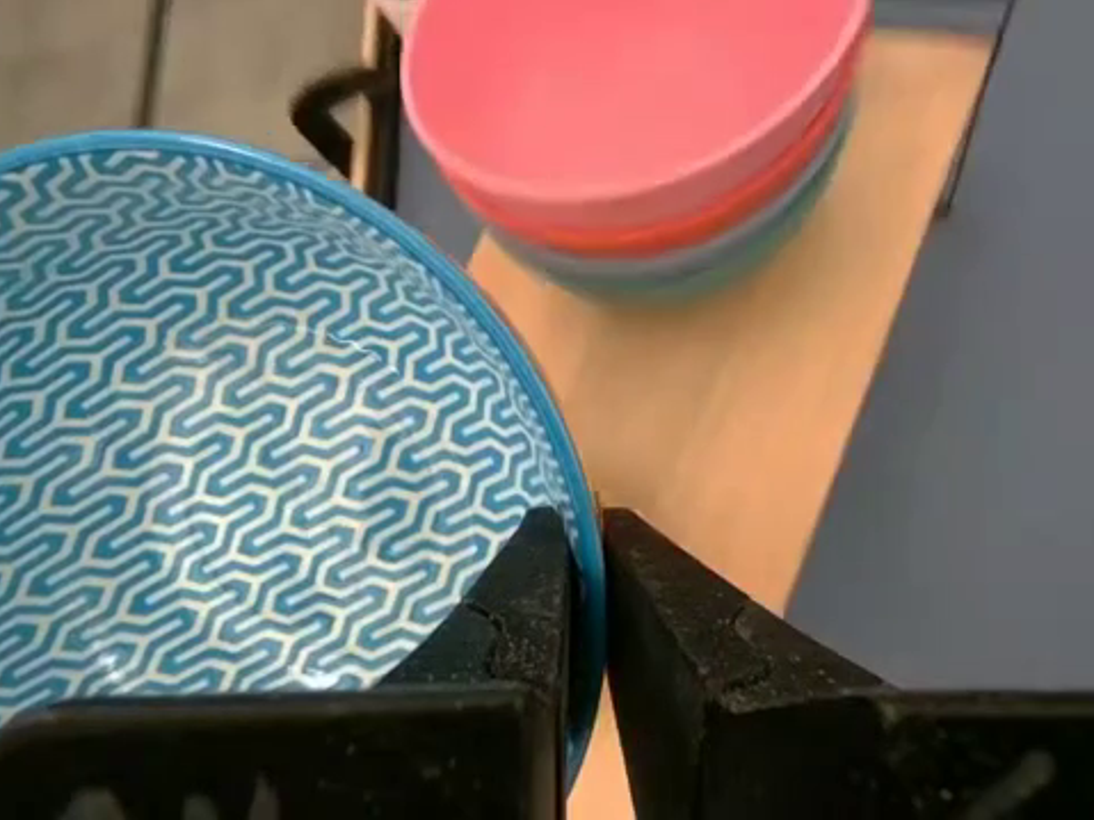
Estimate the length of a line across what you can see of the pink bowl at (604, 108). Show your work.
Physical size ~ 13.0 cm
Opposite edges: (407, 113), (816, 113)
Size in pixels = 816 - 407 = 409 px
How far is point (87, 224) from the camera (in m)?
0.122
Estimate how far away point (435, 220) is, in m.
0.632
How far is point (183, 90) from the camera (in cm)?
200.7
